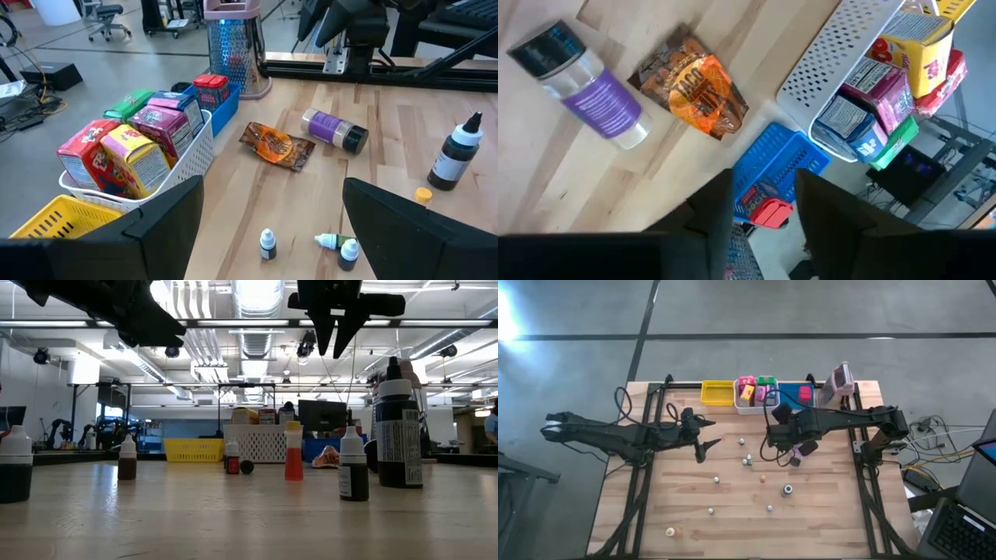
Distance the end effector must still advance to draw level with the blue bin at (779, 166) in mm? Just the number.
Answer: 283
what sideways move puts the gripper in line with the blue bin at (779, 166) in mm?
Answer: right: 46
